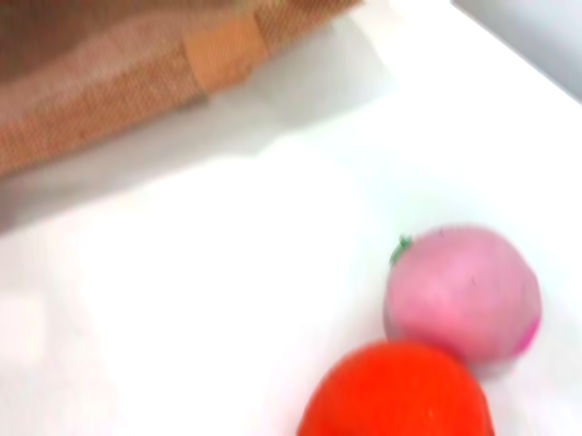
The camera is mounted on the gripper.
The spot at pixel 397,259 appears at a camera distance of 26 cm.
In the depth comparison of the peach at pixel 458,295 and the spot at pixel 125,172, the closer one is the peach at pixel 458,295.
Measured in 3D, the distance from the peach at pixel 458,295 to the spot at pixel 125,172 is 17 cm.
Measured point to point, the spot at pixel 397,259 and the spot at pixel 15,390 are 17 cm apart.
